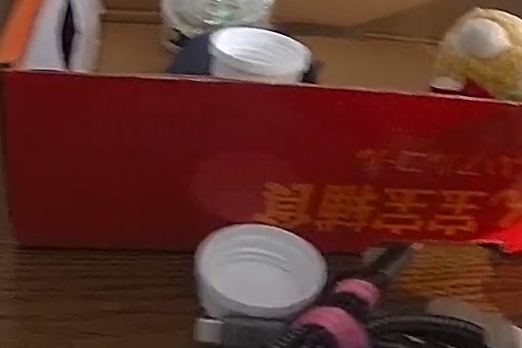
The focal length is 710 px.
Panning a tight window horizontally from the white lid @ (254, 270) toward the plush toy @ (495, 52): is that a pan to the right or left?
right
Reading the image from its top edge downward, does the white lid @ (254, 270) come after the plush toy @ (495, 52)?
yes
